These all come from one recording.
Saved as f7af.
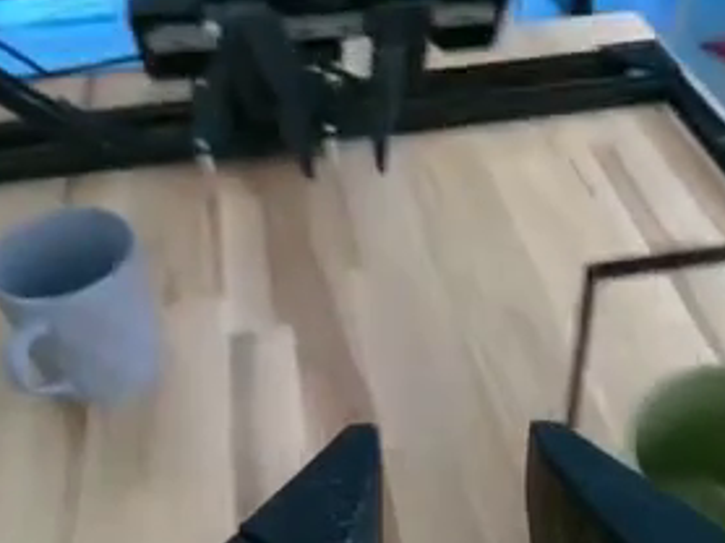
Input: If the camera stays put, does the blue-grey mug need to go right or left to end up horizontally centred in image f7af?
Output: right
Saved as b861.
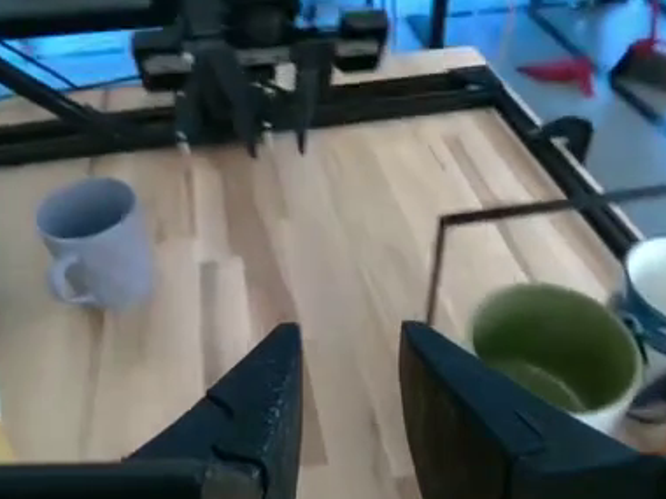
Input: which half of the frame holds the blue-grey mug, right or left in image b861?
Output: left
